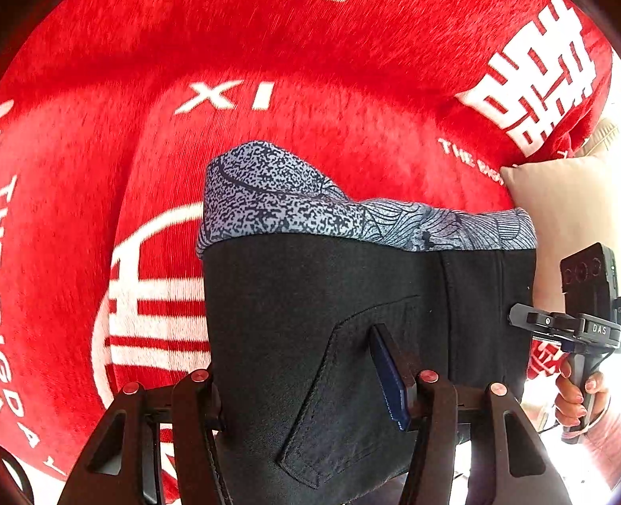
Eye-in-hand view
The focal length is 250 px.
distance between pixel (320, 128) and pixel (138, 270) (mm): 206
distance between pixel (173, 350) and pixel (364, 118) (mm): 293
distance between pixel (198, 137) and pixel (249, 256) (mm): 161
pixel (376, 93) distance to camera (mm): 255
pixel (138, 270) depth from viewpoint (mm): 149
